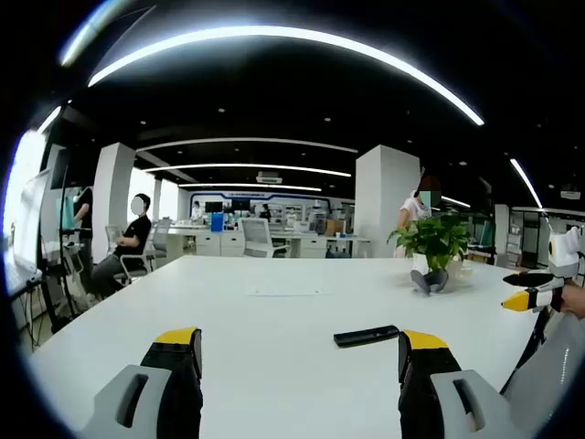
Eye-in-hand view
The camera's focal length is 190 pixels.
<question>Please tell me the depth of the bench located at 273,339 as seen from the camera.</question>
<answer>13.6 in.</answer>
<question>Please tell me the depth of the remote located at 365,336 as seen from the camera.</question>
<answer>13.6 in.</answer>
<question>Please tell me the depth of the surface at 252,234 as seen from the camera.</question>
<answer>88.1 in.</answer>
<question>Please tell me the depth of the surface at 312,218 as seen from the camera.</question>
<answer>145.1 in.</answer>
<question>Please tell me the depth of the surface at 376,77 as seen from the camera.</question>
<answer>57.3 in.</answer>
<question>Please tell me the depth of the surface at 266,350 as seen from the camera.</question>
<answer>12.1 in.</answer>
